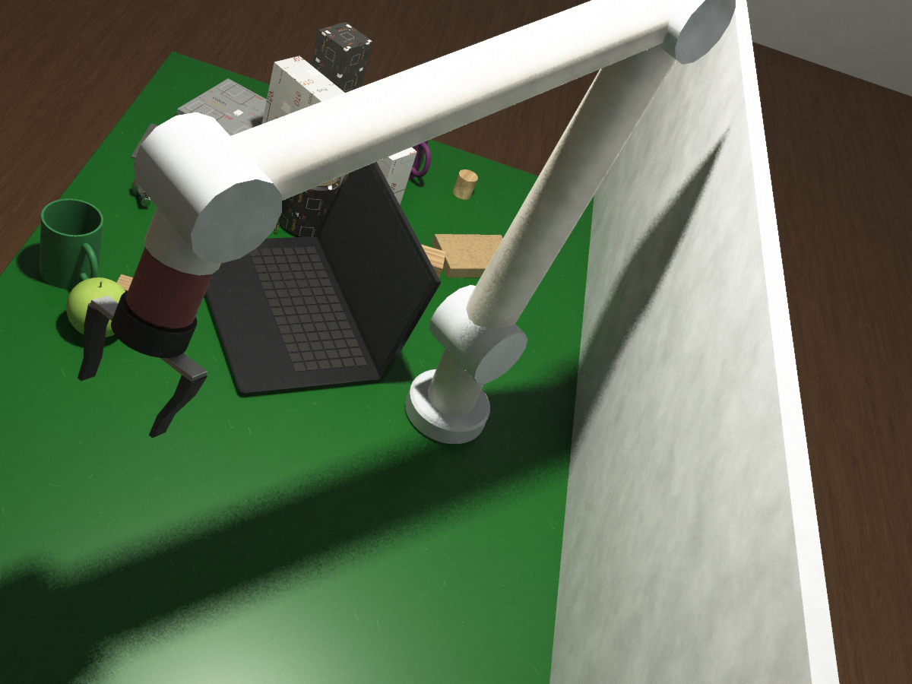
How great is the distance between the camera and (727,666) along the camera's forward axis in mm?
827

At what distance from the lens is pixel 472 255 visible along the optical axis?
182.8 centimetres

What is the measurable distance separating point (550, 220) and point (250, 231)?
18.88 inches

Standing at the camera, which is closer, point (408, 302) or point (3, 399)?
point (3, 399)

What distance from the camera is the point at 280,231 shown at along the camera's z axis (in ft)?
5.782

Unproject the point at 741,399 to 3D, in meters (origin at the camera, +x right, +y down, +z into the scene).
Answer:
(0.260, 0.052, 0.979)

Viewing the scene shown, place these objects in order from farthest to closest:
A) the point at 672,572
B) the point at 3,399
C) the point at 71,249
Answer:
the point at 71,249
the point at 3,399
the point at 672,572

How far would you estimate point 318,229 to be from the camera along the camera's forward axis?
1.761 metres

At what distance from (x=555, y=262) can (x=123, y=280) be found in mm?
761

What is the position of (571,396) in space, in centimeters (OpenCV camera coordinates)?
(18.2, 8.5, 168.3)

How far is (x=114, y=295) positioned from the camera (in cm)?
145.2

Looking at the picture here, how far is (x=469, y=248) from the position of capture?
1.841 metres

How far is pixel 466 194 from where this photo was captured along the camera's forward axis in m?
1.972

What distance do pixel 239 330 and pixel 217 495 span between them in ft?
0.948

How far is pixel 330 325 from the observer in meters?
1.620

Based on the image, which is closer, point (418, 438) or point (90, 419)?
point (90, 419)

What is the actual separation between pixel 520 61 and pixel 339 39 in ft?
2.891
